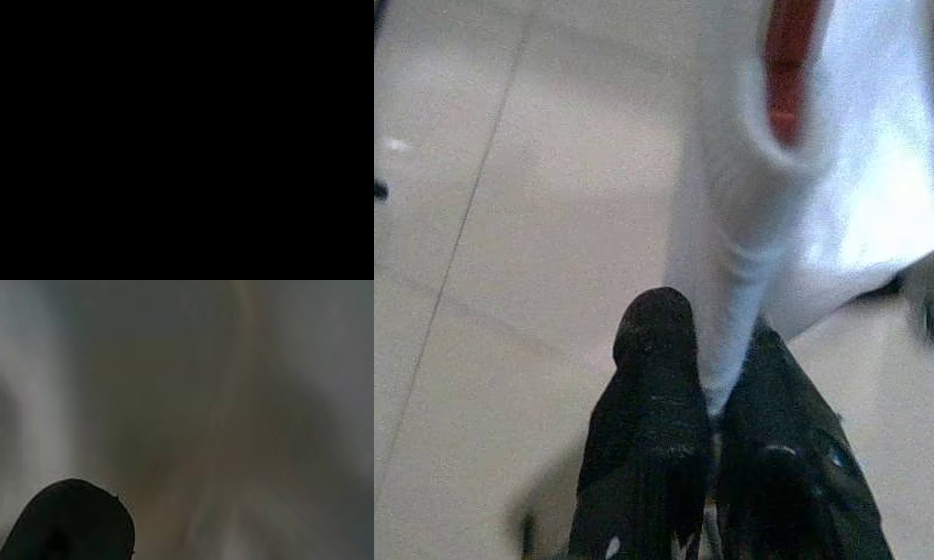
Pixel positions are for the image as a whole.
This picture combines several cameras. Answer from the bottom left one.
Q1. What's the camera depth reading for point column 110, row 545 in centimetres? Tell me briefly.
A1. The distance between the lens and point column 110, row 545 is 8.9 cm.

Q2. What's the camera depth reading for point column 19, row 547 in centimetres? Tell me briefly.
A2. The distance between the lens and point column 19, row 547 is 7.9 cm.

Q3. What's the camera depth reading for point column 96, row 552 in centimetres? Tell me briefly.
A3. The distance between the lens and point column 96, row 552 is 8.5 cm.

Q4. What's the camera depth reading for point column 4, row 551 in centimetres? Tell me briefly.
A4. The distance between the lens and point column 4, row 551 is 8.2 cm.

